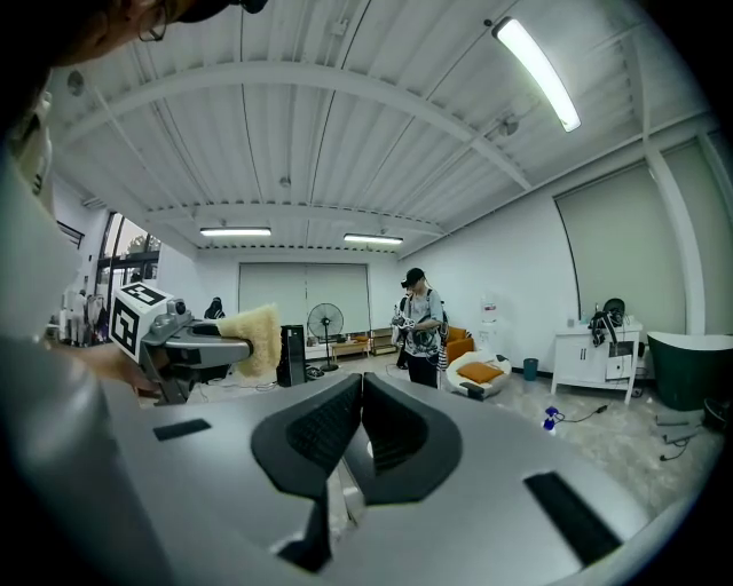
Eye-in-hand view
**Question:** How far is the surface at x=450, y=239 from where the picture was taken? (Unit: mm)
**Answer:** About 3474 mm.

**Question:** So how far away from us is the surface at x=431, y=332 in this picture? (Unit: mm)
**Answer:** Around 1676 mm.

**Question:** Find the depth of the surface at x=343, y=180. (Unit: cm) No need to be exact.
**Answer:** I'd estimate 203 cm.

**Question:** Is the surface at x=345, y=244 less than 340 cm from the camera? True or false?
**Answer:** False

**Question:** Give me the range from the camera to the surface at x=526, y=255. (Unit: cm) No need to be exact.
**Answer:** Around 207 cm.

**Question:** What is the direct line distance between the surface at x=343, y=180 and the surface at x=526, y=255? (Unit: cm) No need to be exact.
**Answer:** approx 289 cm

